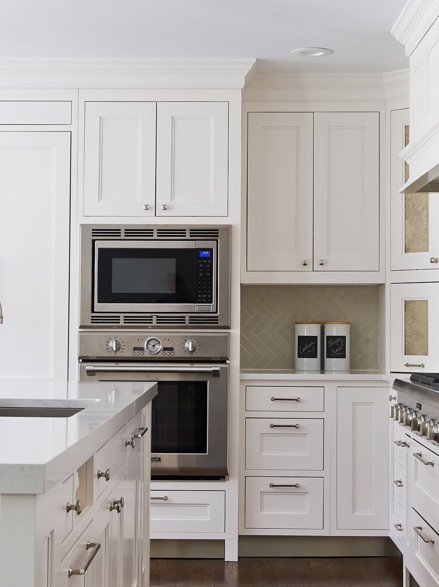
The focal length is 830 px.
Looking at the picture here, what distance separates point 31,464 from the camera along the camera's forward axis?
1327mm

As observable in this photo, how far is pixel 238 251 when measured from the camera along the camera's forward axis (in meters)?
4.24

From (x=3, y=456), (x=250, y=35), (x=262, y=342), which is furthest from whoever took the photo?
(x=262, y=342)

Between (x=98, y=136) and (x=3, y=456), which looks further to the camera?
(x=98, y=136)

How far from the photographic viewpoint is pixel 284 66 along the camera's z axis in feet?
14.3

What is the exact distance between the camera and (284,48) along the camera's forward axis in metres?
4.08

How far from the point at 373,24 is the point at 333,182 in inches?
36.3

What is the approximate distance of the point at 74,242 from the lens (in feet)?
14.1

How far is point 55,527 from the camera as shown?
1485 mm

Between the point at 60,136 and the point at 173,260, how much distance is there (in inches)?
33.5

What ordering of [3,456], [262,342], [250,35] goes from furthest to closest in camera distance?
[262,342]
[250,35]
[3,456]

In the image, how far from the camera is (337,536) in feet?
13.7

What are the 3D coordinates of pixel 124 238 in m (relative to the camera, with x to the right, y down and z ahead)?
(-0.47, -0.28, 4.25)

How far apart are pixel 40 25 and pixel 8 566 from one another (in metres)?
3.08

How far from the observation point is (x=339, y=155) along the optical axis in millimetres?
4424

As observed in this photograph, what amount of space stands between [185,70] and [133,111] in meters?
0.34

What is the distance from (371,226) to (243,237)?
682 mm

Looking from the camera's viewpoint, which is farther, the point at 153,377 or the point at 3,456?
the point at 153,377

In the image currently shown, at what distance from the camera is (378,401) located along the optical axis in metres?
4.16

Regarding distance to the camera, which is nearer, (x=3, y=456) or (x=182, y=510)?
(x=3, y=456)

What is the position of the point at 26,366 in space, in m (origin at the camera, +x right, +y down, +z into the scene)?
(-0.97, 0.37, 4.26)

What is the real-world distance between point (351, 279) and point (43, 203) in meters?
1.64

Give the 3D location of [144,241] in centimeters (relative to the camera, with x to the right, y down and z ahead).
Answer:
(-38, -26, 425)
